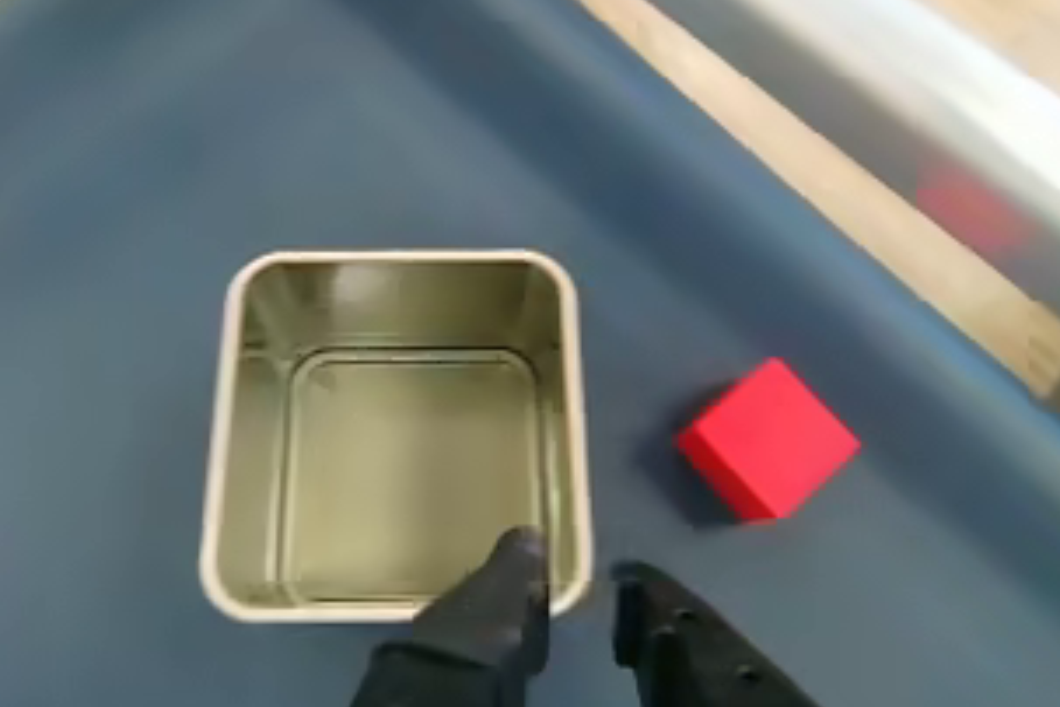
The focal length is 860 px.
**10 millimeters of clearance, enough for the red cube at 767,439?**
no

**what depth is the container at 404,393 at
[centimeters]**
22.1

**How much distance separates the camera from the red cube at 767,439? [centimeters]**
21.5

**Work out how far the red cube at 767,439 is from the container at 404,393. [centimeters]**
9.2

